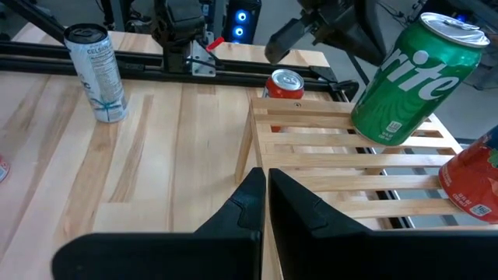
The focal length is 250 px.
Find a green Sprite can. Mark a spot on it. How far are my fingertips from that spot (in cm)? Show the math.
Where the fingertips would meet: pixel (272, 180), depth ~ 10.9 cm
Green Sprite can: pixel (433, 58), depth ~ 19.4 cm
Forward = object depth - fingertip depth = 19.4 - 10.9 = 8.5 cm
Right of the fingertips ~ 13.4 cm
Down from the fingertips ~ -8.0 cm
Distance = sqrt(forward**2 + right**2 + down**2) = sqrt(8.5**2 + 13.4**2 + (-8.0)**2) = 17.8 cm
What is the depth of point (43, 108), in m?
0.447
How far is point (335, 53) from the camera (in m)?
2.529
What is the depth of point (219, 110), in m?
0.517
